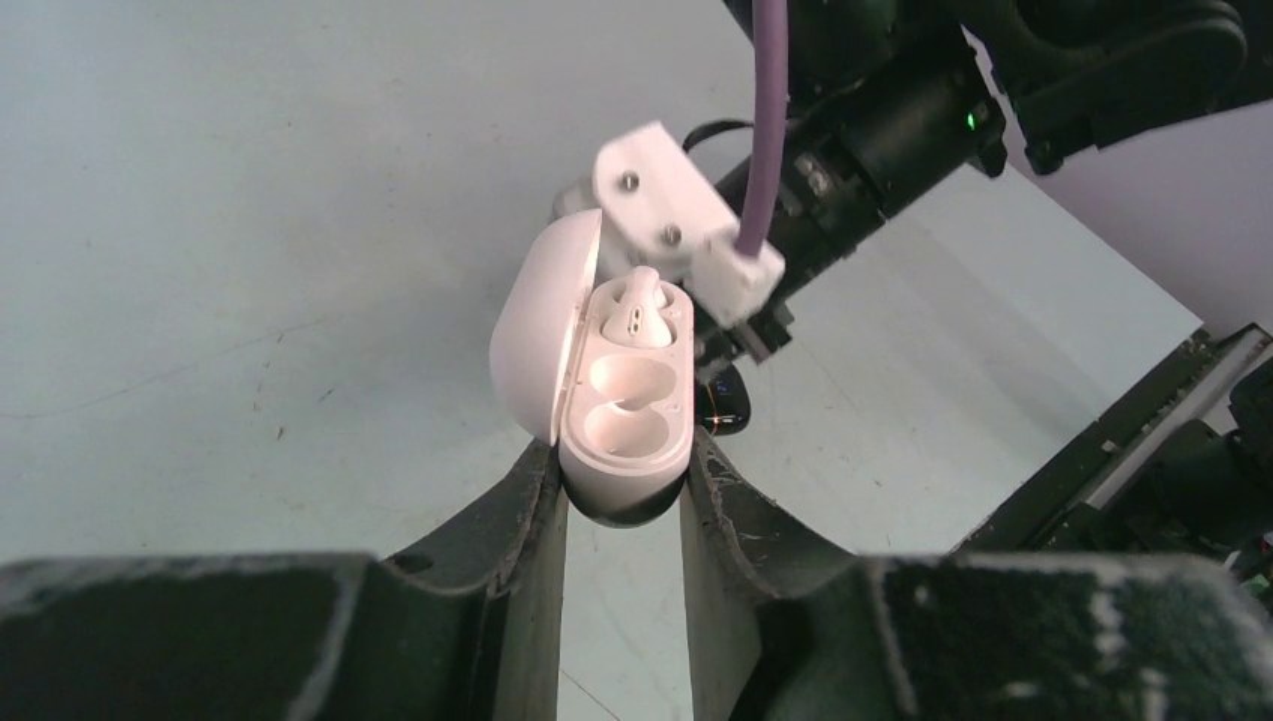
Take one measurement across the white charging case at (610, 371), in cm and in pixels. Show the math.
Actual span: about 5.1 cm
Opposite edges: (528, 255), (682, 472)
Apparent span = sqrt((682 - 528)^2 + (472 - 255)^2) = 266 px
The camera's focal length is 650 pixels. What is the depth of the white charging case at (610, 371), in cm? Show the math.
Distance = focal length * actual span / apparent span = 650 * 5.1 / 266 = 12.5 cm
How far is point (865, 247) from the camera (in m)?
0.554
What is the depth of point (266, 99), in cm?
47.6
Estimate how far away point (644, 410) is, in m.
0.119
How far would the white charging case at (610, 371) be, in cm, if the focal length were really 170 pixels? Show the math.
Distance = focal length * actual span / apparent span = 170 * 5.1 / 266 = 3.3 cm
